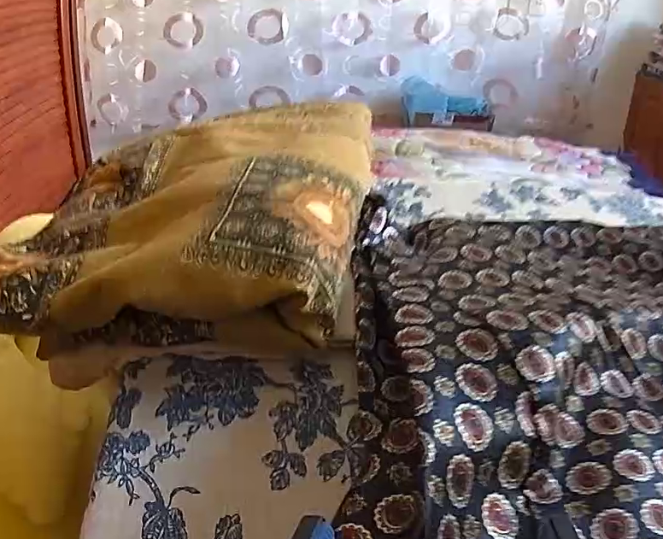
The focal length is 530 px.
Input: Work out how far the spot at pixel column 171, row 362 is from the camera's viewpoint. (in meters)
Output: 0.234 meters.
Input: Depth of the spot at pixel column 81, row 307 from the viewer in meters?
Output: 0.192 meters.
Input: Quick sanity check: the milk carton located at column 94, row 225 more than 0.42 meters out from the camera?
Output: Can't see any milk carton.
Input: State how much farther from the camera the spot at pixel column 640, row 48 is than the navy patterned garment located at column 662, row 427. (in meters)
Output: 1.691 meters.
